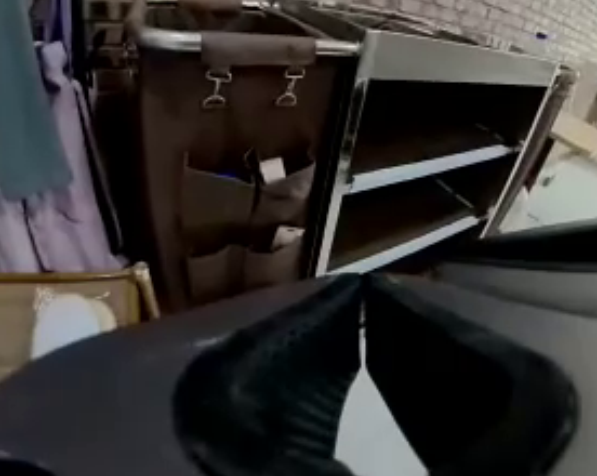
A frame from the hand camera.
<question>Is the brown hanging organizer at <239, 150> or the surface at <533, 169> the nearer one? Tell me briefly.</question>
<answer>Looks like the brown hanging organizer at <239, 150>.</answer>
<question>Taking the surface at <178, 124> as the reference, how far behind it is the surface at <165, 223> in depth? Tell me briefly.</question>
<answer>Estimated 12.6 cm.</answer>
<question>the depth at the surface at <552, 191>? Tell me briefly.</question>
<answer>Depth: 220.8 cm.</answer>
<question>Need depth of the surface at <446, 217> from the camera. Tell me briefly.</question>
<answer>Somewhere near 106.8 cm.</answer>
